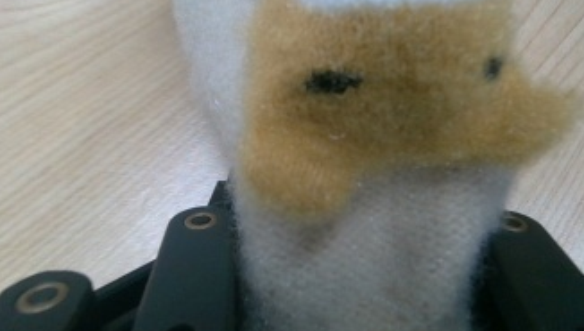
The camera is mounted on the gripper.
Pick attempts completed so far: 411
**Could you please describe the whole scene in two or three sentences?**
A soft, light grey piece of fabric, probably a sock, fills the middle of the view and has a brown patch with dark marks like an animal's face. Black gripper parts with round metal-rimmed fittings appear on both sides near the bottom. The background is a pale surface with a wood-grain pattern.

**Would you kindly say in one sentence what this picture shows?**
A fuzzy, pale grey fabric item that looks like a sock, with a brown animal-like face on it, is between black gripper parts above a light wood-grain surface.

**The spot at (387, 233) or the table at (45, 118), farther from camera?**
The table at (45, 118).

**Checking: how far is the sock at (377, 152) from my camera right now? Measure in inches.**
About 2.4 in.

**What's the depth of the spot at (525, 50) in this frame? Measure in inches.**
About 6.1 in.

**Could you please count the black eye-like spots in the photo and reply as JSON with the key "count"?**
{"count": 2}

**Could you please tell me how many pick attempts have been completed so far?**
So far, 411 pick attempts have been completed.

